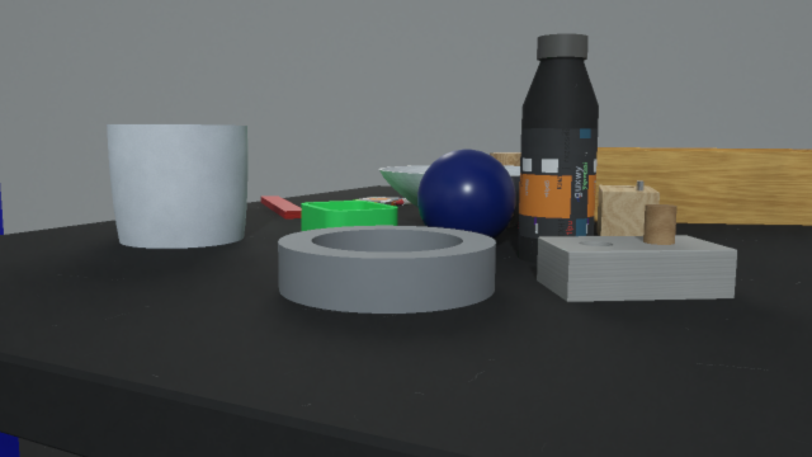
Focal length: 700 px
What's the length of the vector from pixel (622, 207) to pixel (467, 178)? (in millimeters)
125 millimetres

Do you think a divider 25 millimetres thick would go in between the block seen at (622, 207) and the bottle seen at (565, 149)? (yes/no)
yes

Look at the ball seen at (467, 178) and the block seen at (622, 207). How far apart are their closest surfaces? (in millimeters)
67 millimetres

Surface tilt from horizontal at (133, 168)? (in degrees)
88 degrees

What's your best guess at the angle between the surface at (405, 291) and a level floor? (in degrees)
90 degrees

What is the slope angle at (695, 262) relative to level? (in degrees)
90 degrees

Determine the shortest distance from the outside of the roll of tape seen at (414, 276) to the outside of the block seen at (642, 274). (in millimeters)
26 millimetres

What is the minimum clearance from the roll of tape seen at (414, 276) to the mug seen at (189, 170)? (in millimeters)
118 millimetres

